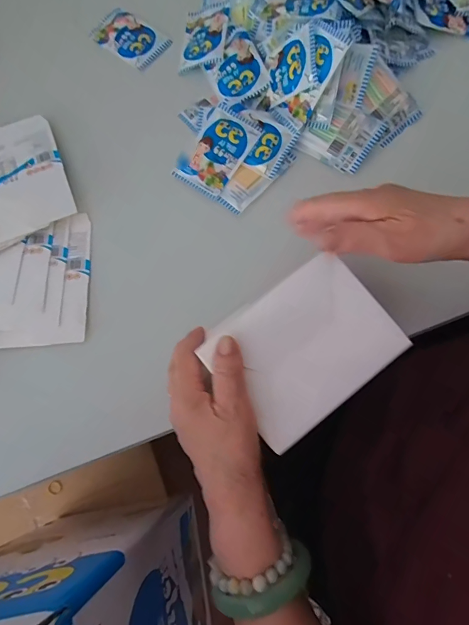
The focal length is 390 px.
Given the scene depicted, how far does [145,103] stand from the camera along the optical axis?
0.493 metres

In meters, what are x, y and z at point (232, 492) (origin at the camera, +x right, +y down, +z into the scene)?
(-0.001, 0.126, 0.267)

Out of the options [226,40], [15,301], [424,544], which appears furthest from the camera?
[226,40]

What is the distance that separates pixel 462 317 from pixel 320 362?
0.639 ft

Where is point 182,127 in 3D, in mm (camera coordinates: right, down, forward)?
(-64, -229, 484)

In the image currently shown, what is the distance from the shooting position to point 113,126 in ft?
1.596

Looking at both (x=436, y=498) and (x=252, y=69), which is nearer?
(x=436, y=498)

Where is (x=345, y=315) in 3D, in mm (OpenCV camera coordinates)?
(91, 3, 315)

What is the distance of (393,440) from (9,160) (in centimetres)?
51.5

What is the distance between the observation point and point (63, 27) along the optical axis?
540 mm

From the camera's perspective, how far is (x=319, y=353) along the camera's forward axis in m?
0.313

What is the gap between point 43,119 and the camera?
487 millimetres

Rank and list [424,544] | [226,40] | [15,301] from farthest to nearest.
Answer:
[226,40] → [15,301] → [424,544]

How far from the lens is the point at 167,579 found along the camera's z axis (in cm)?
40.0

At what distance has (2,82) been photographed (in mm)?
518

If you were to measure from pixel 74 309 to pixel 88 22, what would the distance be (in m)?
0.412

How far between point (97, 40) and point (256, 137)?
27.3 centimetres

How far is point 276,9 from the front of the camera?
0.442m

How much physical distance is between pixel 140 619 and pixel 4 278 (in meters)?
0.364

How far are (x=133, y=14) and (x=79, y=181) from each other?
26.6 centimetres

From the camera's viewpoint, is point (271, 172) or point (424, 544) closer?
point (424, 544)

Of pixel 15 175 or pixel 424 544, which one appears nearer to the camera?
pixel 424 544

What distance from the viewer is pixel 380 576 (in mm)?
257
